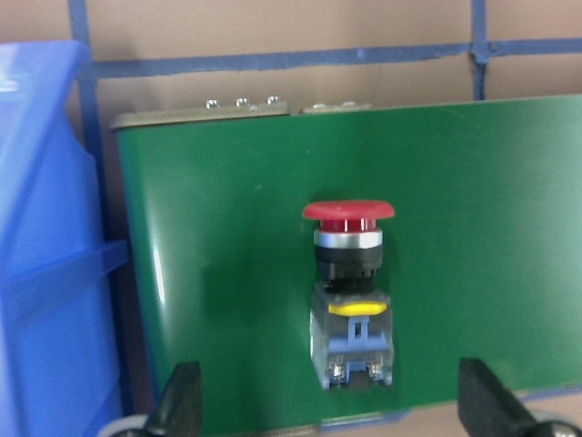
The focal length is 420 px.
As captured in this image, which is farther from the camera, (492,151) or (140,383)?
(140,383)

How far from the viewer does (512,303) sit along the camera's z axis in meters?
0.214

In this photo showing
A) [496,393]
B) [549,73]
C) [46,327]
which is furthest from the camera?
[549,73]

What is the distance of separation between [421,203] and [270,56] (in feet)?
0.439

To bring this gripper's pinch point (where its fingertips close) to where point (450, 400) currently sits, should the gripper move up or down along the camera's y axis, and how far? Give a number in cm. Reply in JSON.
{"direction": "down", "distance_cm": 3.3}

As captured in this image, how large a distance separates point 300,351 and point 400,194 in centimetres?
8.9

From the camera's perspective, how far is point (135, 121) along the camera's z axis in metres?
0.184

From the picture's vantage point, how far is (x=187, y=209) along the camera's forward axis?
19.0cm

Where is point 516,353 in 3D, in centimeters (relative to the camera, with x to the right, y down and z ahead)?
(11.4, 6.8, 21.5)

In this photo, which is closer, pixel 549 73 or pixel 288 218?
pixel 288 218

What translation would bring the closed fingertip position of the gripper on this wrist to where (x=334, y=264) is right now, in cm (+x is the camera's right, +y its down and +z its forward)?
(0.5, -3.8, 2.2)

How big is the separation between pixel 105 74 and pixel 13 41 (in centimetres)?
5.5

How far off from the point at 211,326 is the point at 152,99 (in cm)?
14.5

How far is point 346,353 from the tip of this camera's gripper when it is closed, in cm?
1.8

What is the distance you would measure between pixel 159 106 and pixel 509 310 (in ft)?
0.746

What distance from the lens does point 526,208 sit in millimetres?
212

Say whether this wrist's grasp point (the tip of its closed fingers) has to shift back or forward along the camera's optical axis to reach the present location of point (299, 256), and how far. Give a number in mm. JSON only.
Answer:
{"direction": "forward", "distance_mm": 37}

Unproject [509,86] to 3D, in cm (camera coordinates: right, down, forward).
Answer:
(14.4, -8.9, 28.1)

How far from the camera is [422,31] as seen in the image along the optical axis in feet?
0.890

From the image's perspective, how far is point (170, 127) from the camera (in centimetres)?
18.6

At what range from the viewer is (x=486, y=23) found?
276 millimetres

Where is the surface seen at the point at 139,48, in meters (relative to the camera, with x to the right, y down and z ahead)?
(-0.092, -0.103, 0.253)

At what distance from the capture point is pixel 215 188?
0.625ft

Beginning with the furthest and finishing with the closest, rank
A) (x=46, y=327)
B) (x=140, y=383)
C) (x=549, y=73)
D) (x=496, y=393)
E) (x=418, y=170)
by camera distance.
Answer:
(x=549, y=73) → (x=140, y=383) → (x=418, y=170) → (x=46, y=327) → (x=496, y=393)

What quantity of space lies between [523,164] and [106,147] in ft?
0.762

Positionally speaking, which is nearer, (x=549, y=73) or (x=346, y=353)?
(x=346, y=353)

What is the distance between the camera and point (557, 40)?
11.12 inches
